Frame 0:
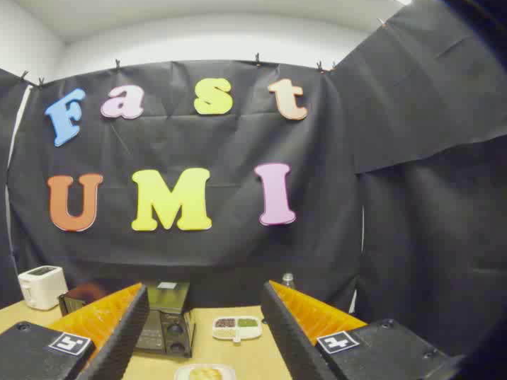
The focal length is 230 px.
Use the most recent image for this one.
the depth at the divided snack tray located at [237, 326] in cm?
59.3 cm
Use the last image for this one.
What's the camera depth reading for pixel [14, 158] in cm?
68.6 cm
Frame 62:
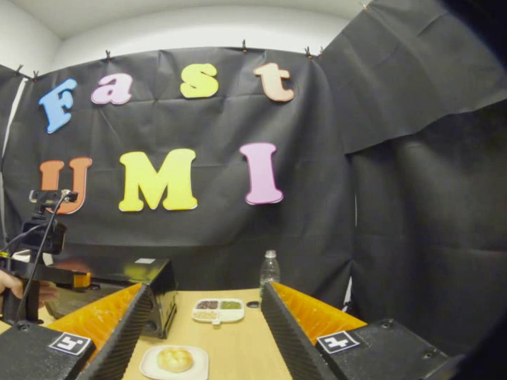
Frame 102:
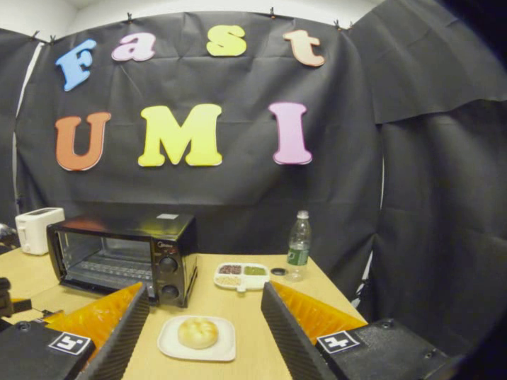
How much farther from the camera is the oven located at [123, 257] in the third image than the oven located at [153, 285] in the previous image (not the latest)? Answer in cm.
13.2 cm
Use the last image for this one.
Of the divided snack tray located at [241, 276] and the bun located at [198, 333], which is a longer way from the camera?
the divided snack tray
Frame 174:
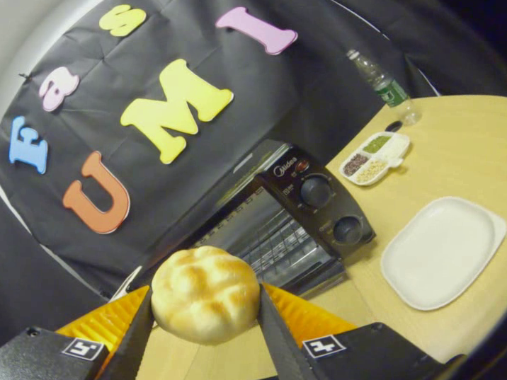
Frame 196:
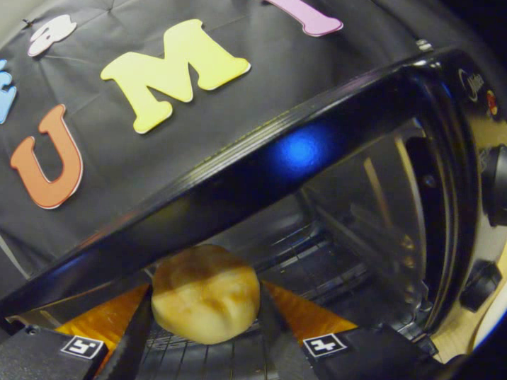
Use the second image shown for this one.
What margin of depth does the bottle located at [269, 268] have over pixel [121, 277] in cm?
20.0 cm
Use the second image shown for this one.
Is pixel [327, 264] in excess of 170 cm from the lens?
no
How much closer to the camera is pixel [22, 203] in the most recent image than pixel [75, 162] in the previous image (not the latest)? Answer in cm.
25.0 cm
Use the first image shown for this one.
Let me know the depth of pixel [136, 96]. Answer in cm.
95.8 cm
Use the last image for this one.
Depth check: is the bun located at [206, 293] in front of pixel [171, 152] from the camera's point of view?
yes
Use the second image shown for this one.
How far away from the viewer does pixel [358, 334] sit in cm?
7.2 cm
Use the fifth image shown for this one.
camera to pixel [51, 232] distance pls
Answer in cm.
48.7 cm
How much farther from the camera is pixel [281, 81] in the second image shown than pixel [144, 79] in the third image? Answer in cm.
27.0 cm
